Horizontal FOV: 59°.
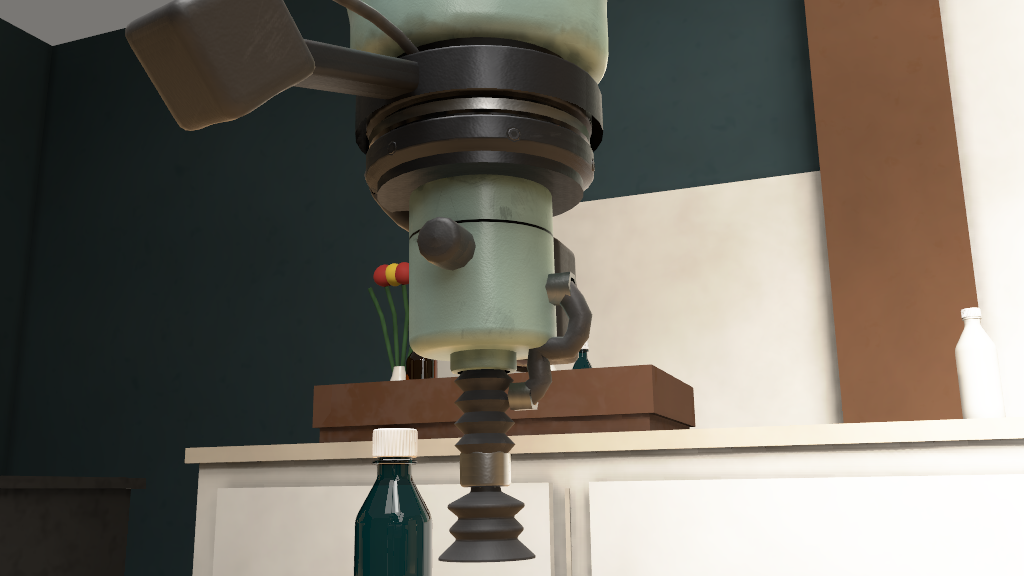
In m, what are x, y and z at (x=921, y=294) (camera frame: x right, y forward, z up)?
(1.011, 2.236, -0.016)

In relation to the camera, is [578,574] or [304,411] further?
[304,411]

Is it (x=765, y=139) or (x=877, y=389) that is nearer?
(x=877, y=389)

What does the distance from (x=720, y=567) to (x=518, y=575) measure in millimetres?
333

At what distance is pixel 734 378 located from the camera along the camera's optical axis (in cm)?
246.8

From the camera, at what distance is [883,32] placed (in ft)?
7.875

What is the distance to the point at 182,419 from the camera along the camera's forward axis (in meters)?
3.197

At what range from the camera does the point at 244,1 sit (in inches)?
6.82

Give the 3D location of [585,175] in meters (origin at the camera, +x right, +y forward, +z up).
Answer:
(0.020, 0.248, 0.031)

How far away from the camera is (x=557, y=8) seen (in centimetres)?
23.8

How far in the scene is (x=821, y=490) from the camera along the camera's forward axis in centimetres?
136.0

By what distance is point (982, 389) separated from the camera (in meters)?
1.588

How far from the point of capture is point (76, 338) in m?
3.458

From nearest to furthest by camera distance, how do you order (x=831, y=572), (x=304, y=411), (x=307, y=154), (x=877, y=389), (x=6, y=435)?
1. (x=831, y=572)
2. (x=877, y=389)
3. (x=304, y=411)
4. (x=307, y=154)
5. (x=6, y=435)

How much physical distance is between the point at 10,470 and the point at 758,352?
9.209ft

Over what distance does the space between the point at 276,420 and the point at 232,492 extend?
52.55 inches

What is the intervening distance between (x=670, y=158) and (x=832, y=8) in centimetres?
60.2

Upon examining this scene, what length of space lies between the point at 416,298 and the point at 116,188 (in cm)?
365.7

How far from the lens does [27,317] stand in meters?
3.575

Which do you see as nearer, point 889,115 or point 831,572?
point 831,572

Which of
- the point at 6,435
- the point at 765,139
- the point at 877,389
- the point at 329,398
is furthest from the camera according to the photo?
the point at 6,435

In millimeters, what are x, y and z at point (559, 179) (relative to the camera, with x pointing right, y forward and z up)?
(13, 240, 29)

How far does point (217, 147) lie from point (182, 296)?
0.572 m
